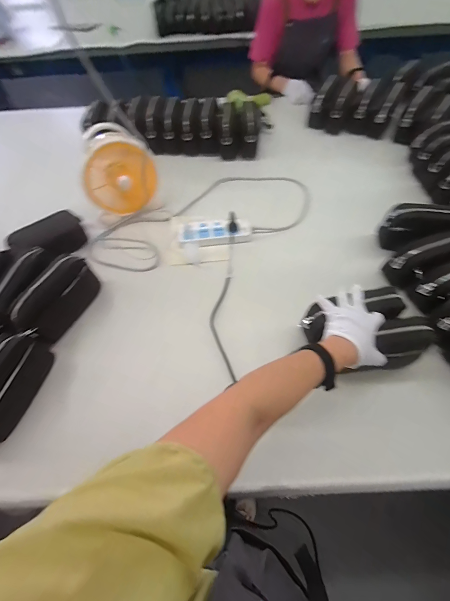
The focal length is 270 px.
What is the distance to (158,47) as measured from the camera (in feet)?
6.97

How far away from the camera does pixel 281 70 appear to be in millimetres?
1275

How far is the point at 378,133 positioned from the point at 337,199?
395 mm

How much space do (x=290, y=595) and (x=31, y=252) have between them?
78.5cm

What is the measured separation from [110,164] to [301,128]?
30.69 inches

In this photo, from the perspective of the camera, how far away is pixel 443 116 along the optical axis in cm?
84.6

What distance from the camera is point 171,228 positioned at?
2.662ft

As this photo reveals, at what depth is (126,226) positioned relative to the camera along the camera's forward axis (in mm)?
848

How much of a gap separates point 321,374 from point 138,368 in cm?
47.1

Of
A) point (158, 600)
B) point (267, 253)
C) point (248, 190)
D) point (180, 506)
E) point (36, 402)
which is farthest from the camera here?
point (248, 190)

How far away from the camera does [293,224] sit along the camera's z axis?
31.44 inches

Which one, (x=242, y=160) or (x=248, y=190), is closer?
(x=248, y=190)

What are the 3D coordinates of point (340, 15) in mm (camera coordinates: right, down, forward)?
(499, -1235, 1177)

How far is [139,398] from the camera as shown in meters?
0.67

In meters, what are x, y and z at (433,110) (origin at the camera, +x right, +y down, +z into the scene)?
(0.694, -0.631, 0.902)

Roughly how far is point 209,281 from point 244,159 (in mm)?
558

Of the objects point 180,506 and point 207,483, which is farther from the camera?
point 207,483

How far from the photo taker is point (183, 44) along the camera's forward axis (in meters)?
2.07

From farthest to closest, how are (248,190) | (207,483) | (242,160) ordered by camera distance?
(242,160), (248,190), (207,483)

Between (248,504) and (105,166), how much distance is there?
1306mm

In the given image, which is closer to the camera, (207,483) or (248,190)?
(207,483)

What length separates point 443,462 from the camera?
0.48 meters

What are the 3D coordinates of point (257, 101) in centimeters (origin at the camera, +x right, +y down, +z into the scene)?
(14.2, -85.9, 117.0)
